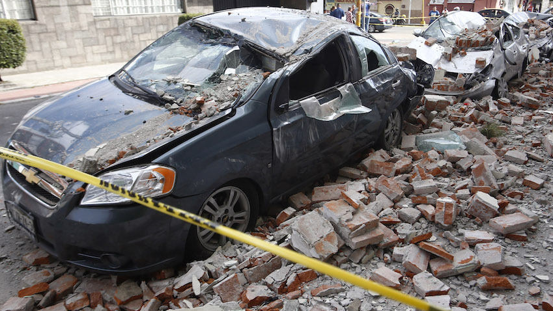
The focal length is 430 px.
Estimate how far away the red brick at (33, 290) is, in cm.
306.2
